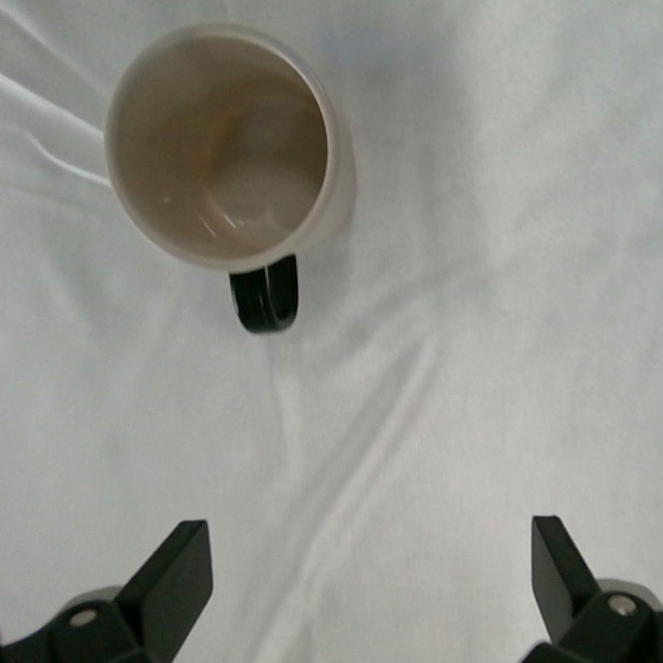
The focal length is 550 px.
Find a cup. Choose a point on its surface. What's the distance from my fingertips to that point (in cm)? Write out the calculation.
Where the fingertips would meet: pixel (372, 525), depth ≈ 16.4 cm
Cup: pixel (230, 162), depth ≈ 28.4 cm
Forward = object depth − fingertip depth = 28.4 − 16.4 = 12.0 cm
Right of the fingertips ≈ -8.2 cm
Down from the fingertips ≈ -14.5 cm
Distance = √(forward² + right² + down²) = √(12.0² + (-8.2)² + (-14.5)²) = 20.5 cm
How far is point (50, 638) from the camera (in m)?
0.098
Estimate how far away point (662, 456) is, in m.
0.306
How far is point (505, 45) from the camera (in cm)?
27.7
